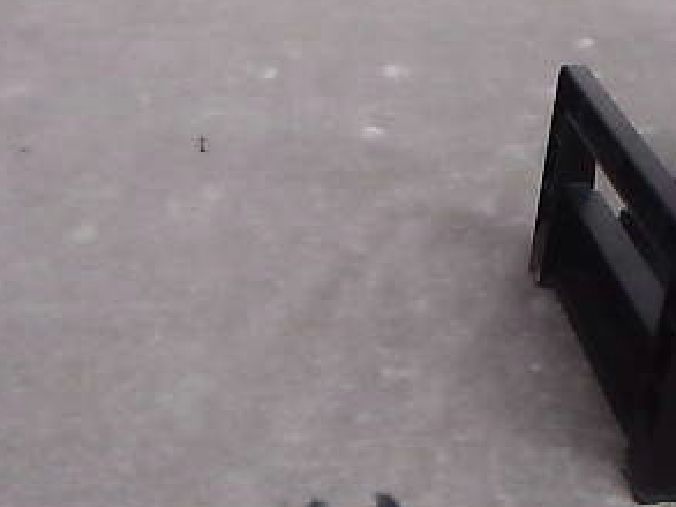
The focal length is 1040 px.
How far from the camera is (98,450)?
29.5 centimetres

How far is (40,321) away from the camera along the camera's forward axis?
0.347 meters

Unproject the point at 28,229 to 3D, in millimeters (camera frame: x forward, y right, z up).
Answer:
(398, -117, 9)

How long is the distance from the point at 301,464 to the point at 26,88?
29.3 centimetres

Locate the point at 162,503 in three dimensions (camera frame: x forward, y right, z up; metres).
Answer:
(0.278, -0.047, -0.067)

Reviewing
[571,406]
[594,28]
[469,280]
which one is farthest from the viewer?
[594,28]

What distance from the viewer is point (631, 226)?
12.91 inches

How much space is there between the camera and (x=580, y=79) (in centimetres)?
33.2

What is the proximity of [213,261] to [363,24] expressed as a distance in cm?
25.8

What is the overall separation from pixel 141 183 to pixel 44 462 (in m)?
0.165

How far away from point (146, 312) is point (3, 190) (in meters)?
0.109

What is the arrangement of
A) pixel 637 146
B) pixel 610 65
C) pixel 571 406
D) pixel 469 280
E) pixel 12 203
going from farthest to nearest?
1. pixel 610 65
2. pixel 12 203
3. pixel 469 280
4. pixel 571 406
5. pixel 637 146

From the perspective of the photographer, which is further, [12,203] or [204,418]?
[12,203]

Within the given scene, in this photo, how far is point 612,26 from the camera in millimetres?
597

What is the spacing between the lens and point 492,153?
1.511 feet

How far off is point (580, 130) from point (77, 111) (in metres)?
0.256

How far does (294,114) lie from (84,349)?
192mm

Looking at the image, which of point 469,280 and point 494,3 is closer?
point 469,280

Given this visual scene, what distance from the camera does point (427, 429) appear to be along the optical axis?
30.5 centimetres

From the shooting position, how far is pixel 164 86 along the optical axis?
51.4 centimetres

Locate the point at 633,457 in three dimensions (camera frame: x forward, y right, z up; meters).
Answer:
(0.284, 0.081, -0.056)

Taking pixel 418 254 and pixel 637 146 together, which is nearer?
pixel 637 146

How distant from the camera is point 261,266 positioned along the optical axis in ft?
1.241
